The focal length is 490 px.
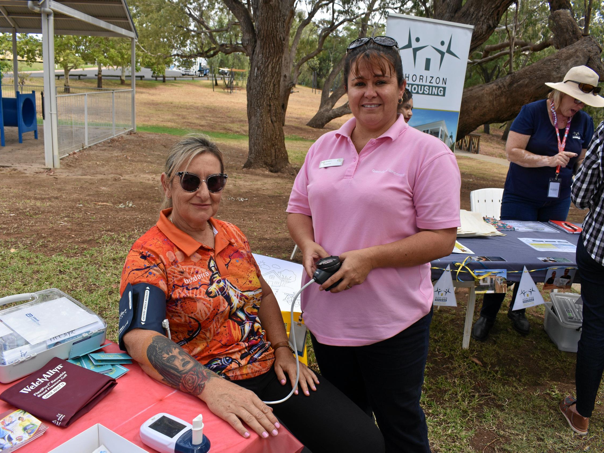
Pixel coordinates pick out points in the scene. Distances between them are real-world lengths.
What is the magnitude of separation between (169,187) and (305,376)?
1042mm

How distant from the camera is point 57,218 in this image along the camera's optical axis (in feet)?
22.1

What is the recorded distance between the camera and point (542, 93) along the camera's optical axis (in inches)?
298

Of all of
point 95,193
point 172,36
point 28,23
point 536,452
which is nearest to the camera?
point 536,452

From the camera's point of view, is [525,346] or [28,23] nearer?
[525,346]

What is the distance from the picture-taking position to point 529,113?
406 cm

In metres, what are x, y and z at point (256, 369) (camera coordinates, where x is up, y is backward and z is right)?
(-0.62, -2.11, -0.20)

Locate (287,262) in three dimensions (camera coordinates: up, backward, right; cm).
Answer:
(-27, -367, -11)

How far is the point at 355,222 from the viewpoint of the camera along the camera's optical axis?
77.1 inches

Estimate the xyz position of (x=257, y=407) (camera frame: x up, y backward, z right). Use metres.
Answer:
(-0.63, -1.71, -0.15)

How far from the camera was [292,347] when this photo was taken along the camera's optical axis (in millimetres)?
2457

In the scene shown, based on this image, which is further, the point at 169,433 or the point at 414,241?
the point at 414,241

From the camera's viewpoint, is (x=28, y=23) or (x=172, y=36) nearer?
(x=28, y=23)

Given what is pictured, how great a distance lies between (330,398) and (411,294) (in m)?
0.56

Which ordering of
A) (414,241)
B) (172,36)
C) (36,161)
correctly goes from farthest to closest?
1. (172,36)
2. (36,161)
3. (414,241)

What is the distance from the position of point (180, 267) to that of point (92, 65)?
151ft

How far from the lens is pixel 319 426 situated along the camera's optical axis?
1976mm

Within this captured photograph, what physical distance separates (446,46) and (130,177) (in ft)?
22.4

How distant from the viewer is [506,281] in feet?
11.1

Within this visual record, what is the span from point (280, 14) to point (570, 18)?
545cm

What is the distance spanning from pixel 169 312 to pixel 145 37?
28.6 metres

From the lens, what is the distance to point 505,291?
10.8 ft

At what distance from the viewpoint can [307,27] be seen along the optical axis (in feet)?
128
